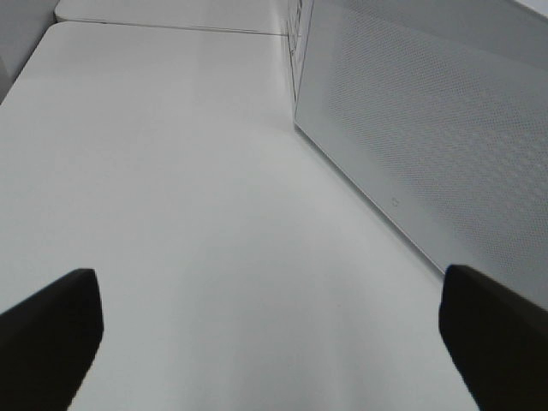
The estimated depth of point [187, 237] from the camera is 41.1 cm.
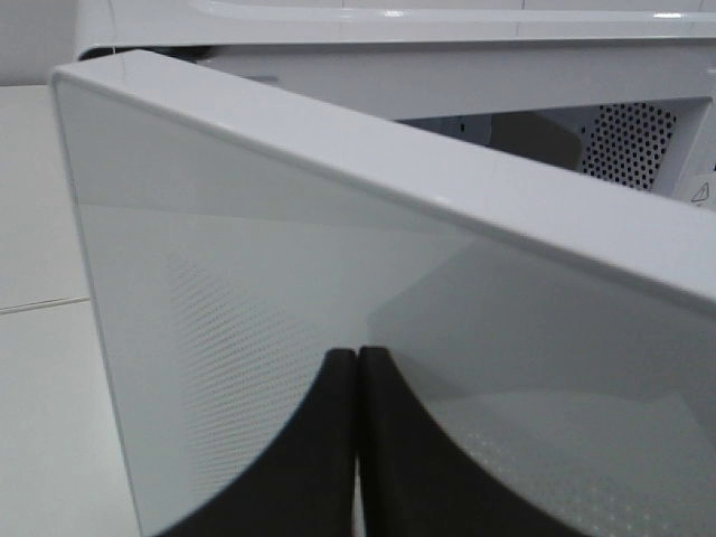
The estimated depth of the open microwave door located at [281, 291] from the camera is 13.8 cm.
